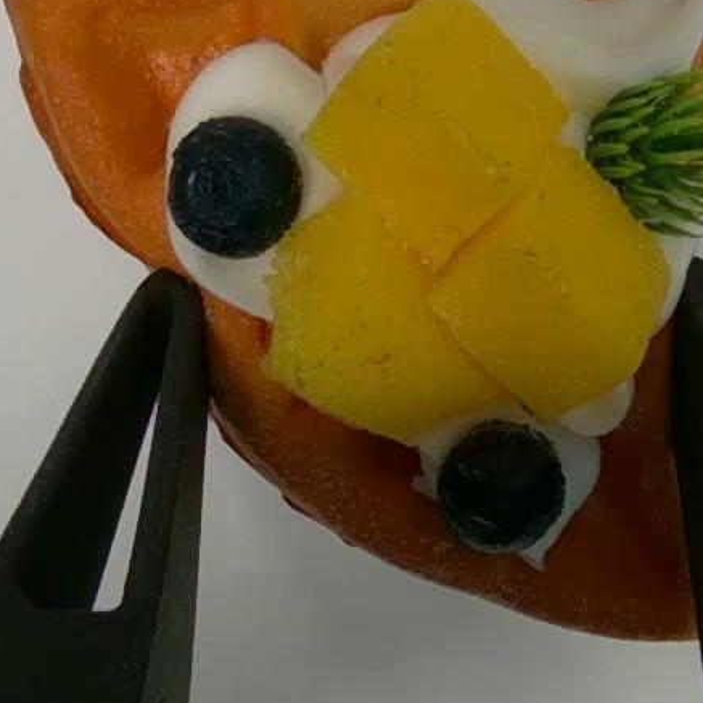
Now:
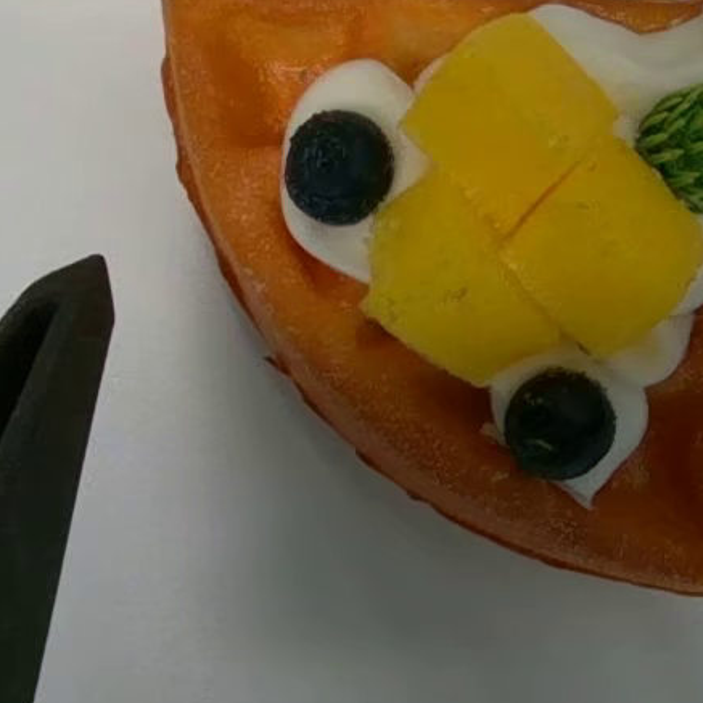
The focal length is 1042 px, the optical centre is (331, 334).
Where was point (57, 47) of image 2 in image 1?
out of view
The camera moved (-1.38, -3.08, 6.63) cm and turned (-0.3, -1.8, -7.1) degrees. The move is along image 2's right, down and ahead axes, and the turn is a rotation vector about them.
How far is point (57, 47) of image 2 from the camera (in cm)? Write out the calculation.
Match in image 1: out of view, so can't triangulate
Depth ≈ 19.3 cm
